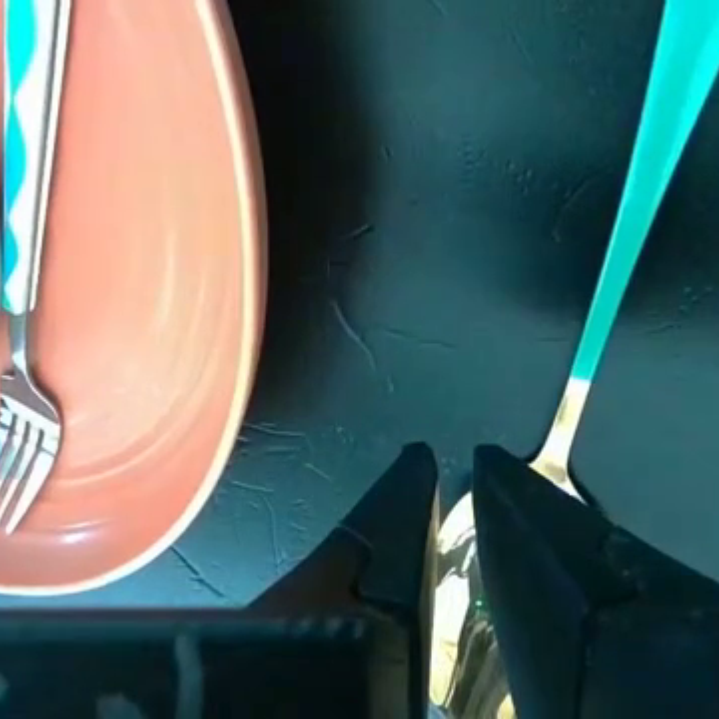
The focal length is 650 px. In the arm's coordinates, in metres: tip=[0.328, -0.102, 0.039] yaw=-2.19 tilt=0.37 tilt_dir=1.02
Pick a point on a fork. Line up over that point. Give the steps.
Fork: pixel (26, 52)
Going straight down, the gripper lands at: (508, 391)
Error right in the image ~ -0.105 m
Error up in the image ~ 0.071 m
Image right, in the arm's axes = (cos(yaw), sin(yaw)) = (cos(-2.19), sin(-2.19)) = (-0.580, -0.814)
Image up, in the arm's axes = (-sin(yaw), cos(yaw)) = (0.814, -0.580)
Move = error right * image right + error up * image up = -0.105 * (-0.580, -0.814) + 0.071 * (0.814, -0.580) = (0.119, 0.044) m
Target = tip + move = (0.328, -0.102) + (0.119, 0.044) = (0.447, -0.058) m
Length of the move = sqrt(0.119**2 + 0.044**2) = 0.127 m
Lined up to begin with (within 0.02 m)? 0.127 >= 0.02, so no
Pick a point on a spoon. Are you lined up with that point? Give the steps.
Spoon: pixel (684, 82)
Going straight down, the gripper lands at: (508, 391)
Error right in the image ~ 0.028 m
Error up in the image ~ 0.063 m
Image right, in the arm's axes = (cos(yaw), sin(yaw)) = (cos(-2.19), sin(-2.19)) = (-0.580, -0.814)
Image up, in the arm's axes = (-sin(yaw), cos(yaw)) = (0.814, -0.580)
Move = error right * image right + error up * image up = 0.028 * (-0.580, -0.814) + 0.063 * (0.814, -0.580) = (0.035, -0.059) m
Target = tip + move = (0.328, -0.102) + (0.035, -0.059) = (0.363, -0.161) m
Length of the move = sqrt(0.035**2 + (-0.059)**2) = 0.069 m
Lined up (within 0.02 m)? 0.069 >= 0.02, so no
